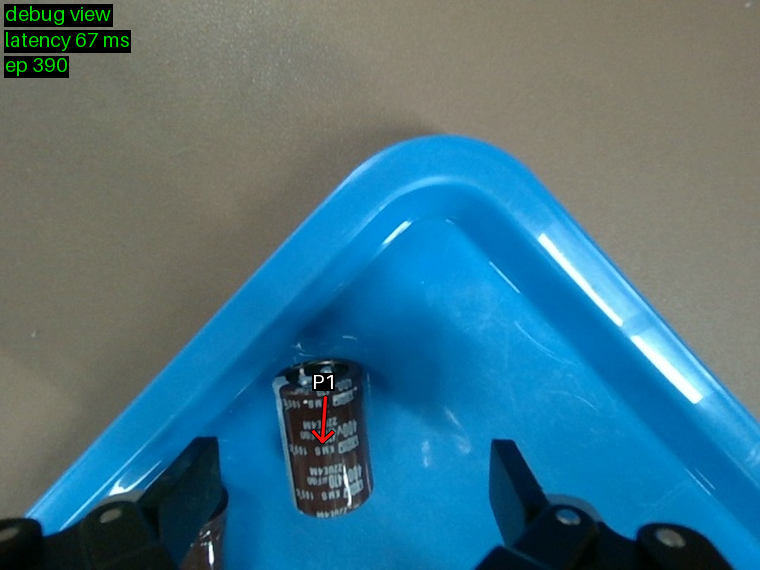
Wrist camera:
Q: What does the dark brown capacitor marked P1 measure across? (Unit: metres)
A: 0.027 m
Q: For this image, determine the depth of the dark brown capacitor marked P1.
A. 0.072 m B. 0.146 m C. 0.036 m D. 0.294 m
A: B. 0.146 m
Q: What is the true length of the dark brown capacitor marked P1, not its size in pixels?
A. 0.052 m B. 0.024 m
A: A. 0.052 m
